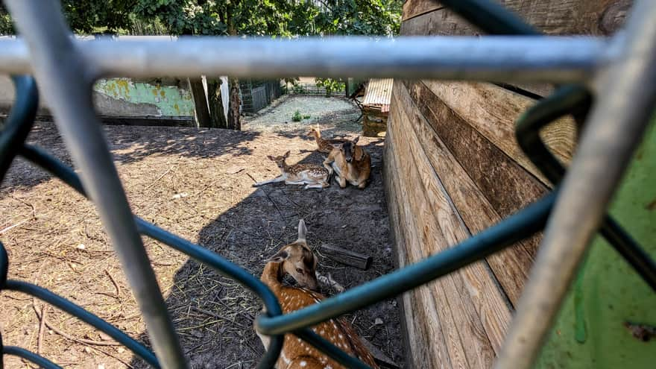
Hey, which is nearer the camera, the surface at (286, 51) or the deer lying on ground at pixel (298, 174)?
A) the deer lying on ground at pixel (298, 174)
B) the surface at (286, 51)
B
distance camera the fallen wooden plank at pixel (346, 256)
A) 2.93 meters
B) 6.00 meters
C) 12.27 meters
A
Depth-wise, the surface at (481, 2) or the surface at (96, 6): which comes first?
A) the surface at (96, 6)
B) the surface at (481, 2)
B
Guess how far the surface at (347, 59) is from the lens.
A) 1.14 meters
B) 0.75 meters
B
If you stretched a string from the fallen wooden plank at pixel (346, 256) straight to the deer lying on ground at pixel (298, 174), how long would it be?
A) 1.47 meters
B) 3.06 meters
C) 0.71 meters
A
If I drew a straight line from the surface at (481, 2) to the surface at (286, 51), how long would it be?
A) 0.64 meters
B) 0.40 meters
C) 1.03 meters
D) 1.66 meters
B
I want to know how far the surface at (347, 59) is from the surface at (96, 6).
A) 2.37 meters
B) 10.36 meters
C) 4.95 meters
C
